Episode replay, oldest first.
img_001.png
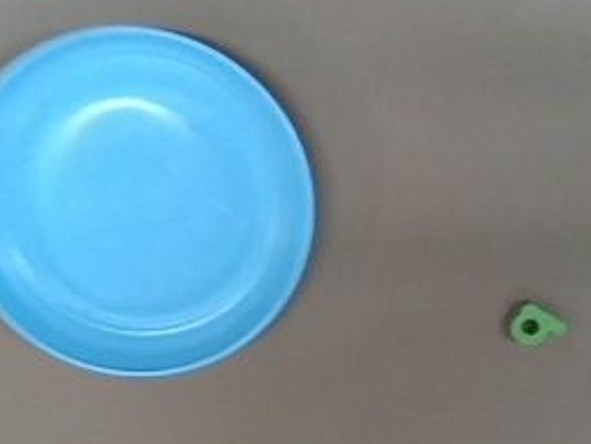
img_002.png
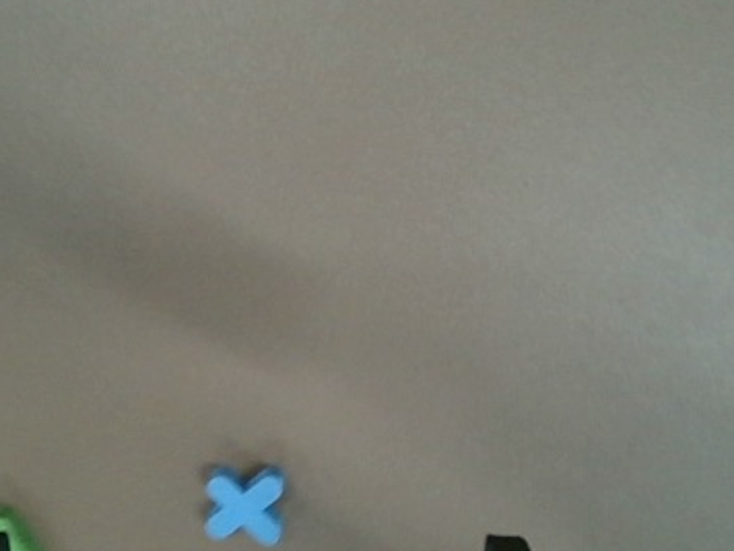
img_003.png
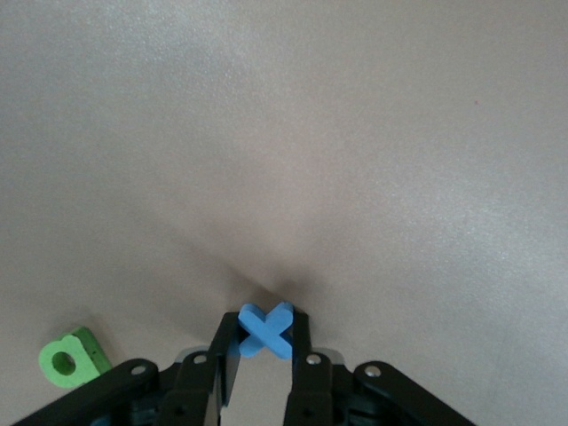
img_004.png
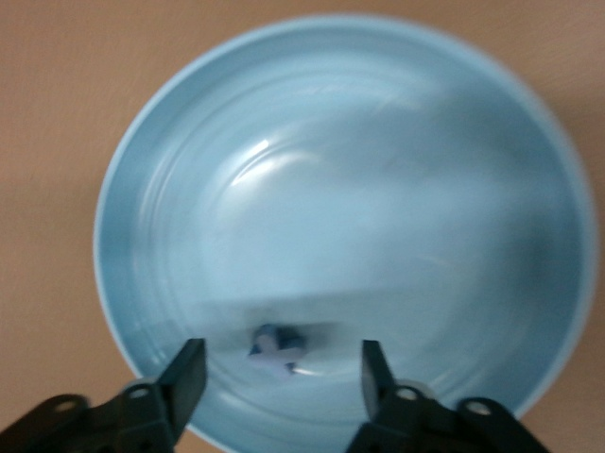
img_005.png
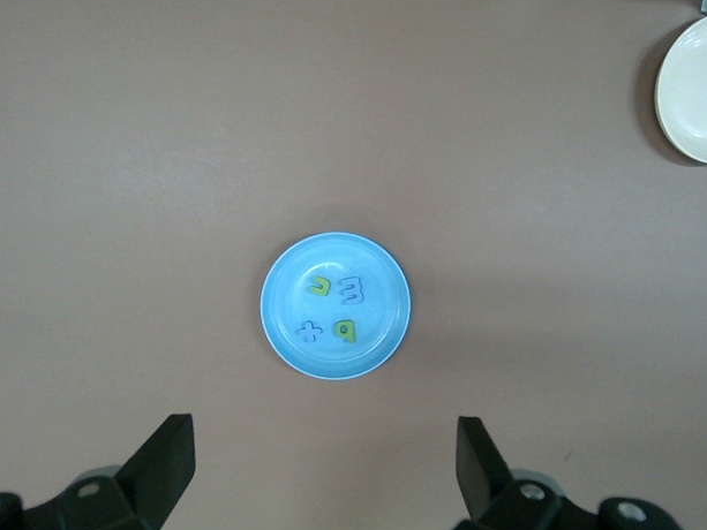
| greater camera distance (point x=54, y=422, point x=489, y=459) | point x=54, y=422 |
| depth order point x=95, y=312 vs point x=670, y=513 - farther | point x=670, y=513 |
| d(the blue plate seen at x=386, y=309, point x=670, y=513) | 56 centimetres |
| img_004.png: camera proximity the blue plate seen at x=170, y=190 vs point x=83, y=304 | the blue plate seen at x=170, y=190 |
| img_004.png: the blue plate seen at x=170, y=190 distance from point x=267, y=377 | 10 centimetres |
